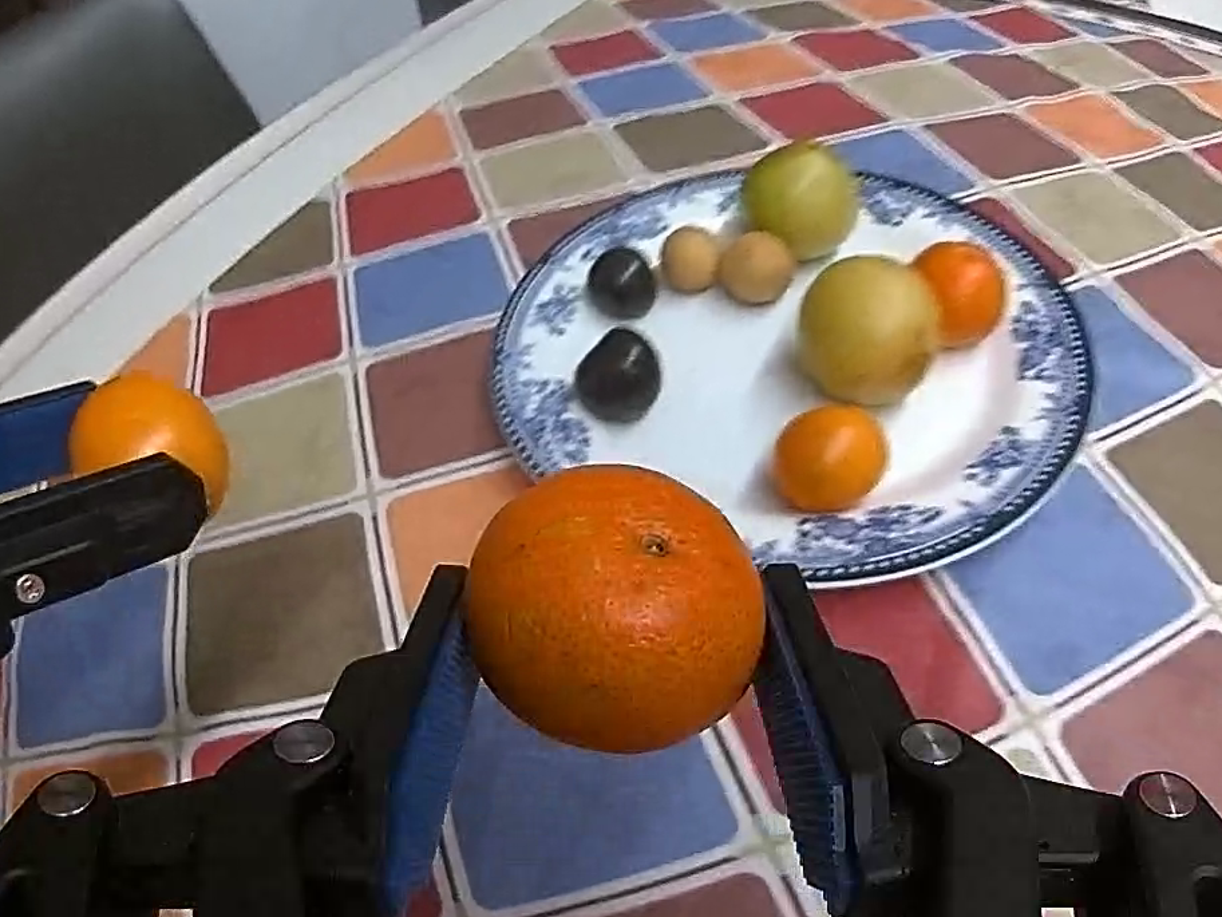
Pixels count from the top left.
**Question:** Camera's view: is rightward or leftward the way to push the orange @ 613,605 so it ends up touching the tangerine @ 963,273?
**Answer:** Rightward.

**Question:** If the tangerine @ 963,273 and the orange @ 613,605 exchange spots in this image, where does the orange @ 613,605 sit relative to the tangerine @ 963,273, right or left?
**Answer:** Right.

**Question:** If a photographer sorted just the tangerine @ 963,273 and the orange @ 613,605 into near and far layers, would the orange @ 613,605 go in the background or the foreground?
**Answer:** The foreground.

